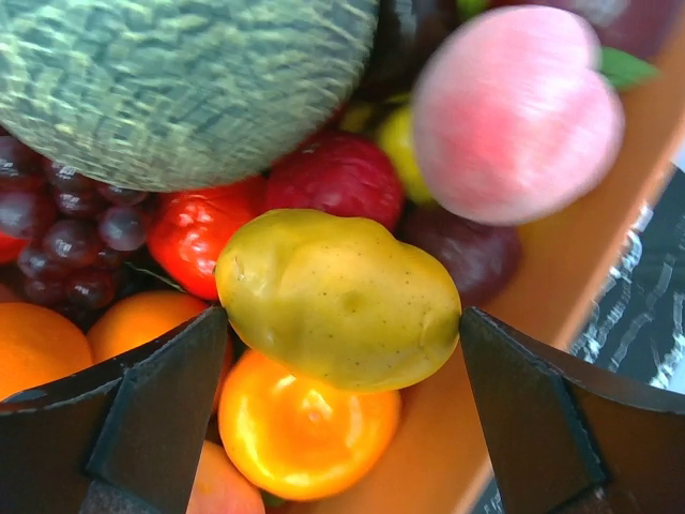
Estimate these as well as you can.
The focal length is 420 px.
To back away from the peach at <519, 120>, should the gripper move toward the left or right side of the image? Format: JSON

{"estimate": "left"}

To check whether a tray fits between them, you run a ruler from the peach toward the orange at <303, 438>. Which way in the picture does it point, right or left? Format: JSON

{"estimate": "left"}

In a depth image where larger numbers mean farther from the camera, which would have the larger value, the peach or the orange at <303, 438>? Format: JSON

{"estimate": "the orange"}

